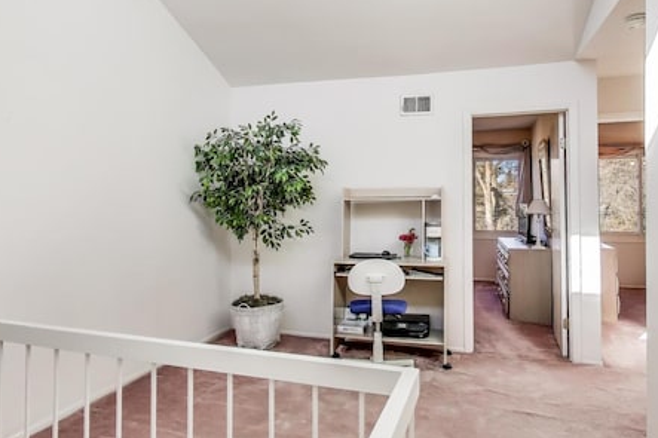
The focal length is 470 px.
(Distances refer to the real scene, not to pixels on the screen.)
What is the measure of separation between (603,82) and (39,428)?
5.23m

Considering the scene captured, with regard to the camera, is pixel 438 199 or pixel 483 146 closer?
pixel 438 199

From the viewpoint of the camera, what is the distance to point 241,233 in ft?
12.2

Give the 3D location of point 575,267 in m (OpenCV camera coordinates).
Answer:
(1.83, 0.36, 3.58)

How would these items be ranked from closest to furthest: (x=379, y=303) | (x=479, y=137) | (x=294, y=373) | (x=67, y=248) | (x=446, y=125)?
(x=294, y=373) < (x=67, y=248) < (x=379, y=303) < (x=446, y=125) < (x=479, y=137)

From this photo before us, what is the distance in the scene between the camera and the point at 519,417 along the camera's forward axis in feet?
8.89

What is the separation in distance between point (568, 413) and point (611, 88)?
10.7 ft

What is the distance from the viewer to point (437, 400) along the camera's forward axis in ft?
9.56

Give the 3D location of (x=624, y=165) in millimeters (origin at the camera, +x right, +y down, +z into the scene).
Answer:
(4002, -740, 6457)

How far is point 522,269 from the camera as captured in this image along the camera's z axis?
15.8ft

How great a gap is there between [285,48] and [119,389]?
2870 millimetres

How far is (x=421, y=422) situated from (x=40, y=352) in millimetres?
2057

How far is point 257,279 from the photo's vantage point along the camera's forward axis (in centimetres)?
385

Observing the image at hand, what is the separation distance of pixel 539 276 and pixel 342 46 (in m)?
3.02

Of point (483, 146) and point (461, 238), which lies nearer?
point (461, 238)

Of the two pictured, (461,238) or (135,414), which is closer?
(135,414)

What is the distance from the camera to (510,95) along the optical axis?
370cm

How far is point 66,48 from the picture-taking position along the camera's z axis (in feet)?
8.12

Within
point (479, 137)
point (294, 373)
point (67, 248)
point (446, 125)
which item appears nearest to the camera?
point (294, 373)

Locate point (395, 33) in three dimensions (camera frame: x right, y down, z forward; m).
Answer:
(0.49, -1.36, 3.35)

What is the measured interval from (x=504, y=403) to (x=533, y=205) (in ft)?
8.47

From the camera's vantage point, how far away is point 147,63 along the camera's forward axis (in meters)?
3.13

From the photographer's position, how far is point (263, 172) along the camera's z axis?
3531 mm
